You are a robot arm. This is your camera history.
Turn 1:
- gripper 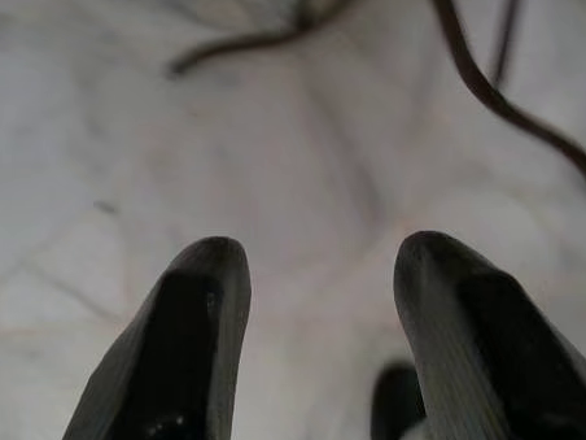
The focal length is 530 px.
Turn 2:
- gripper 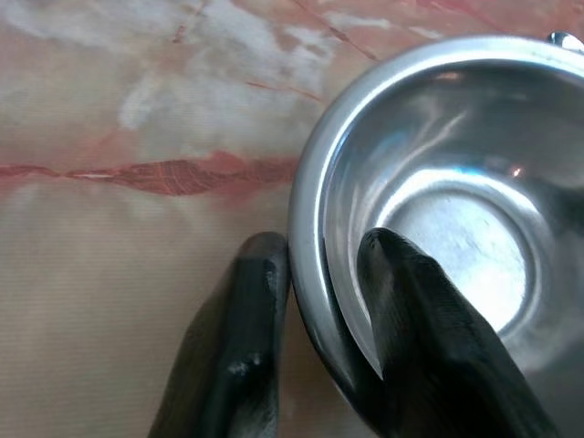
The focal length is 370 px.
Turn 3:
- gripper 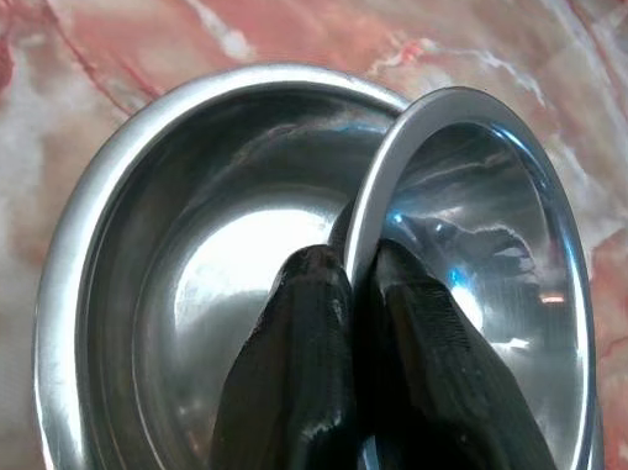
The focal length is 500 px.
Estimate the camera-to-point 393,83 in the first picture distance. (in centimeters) 80.8 cm
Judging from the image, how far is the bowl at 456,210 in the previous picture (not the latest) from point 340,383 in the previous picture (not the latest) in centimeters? 9.4 cm
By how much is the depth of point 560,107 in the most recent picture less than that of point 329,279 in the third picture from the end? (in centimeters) 37.4 cm
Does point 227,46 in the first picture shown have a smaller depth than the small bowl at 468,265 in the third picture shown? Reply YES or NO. NO
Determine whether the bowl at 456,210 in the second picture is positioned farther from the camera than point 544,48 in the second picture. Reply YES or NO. YES
